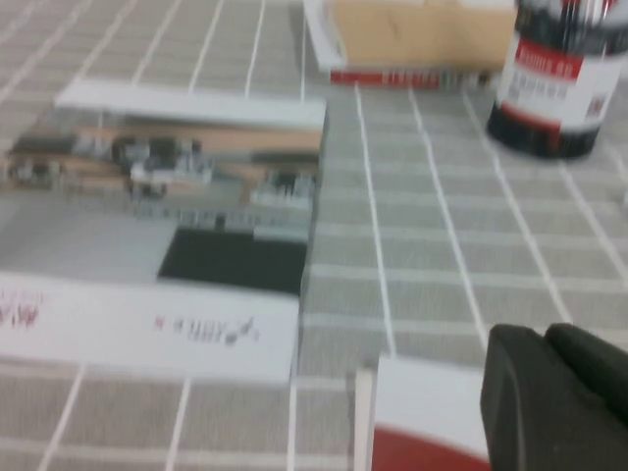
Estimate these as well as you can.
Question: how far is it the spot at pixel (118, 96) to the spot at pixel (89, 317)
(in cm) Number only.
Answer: 25.8

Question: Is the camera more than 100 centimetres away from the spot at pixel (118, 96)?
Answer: no

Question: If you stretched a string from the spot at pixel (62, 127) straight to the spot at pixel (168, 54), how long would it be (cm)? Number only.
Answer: 16.6

